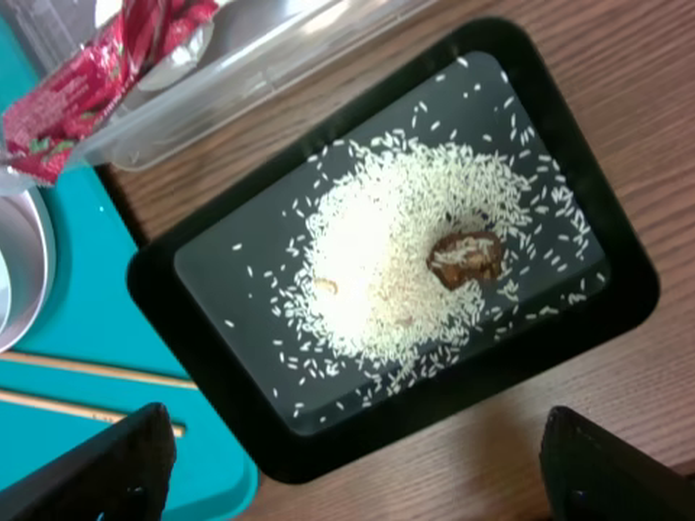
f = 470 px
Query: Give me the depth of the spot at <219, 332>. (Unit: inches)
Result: 13.2 inches
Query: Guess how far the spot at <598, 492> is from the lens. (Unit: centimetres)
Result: 7.3 centimetres
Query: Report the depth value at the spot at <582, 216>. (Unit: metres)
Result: 0.278 metres
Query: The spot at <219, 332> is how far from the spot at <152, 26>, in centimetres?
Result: 19.6 centimetres
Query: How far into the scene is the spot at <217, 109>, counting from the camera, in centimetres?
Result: 28.5 centimetres
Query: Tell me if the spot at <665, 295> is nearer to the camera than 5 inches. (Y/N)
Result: N
